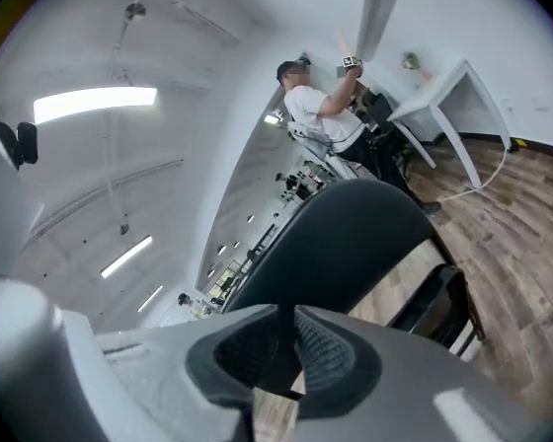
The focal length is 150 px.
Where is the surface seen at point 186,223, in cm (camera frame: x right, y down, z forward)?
(-265.1, 4.2, 404.2)

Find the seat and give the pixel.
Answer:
(447, 301)

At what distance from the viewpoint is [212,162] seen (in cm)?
281.4

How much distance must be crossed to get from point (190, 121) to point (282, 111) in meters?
2.766

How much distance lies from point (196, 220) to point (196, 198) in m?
0.691

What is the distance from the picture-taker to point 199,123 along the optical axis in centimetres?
249.4

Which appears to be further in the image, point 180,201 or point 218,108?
point 180,201

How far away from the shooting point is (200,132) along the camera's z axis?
258.2 centimetres

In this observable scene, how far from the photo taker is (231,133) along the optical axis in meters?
2.413

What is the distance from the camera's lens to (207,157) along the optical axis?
110.15 inches

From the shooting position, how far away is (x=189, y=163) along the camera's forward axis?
300.5 centimetres

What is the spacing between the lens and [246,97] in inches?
79.97

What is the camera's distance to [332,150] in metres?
1.100

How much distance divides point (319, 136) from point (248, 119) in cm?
170.5

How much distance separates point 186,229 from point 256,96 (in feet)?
12.863

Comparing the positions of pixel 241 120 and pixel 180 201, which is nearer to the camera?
pixel 241 120

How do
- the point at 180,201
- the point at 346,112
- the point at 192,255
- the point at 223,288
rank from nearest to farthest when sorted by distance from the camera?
the point at 346,112 < the point at 223,288 < the point at 180,201 < the point at 192,255

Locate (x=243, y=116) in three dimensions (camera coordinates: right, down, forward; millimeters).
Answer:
(-564, -1732, 2209)
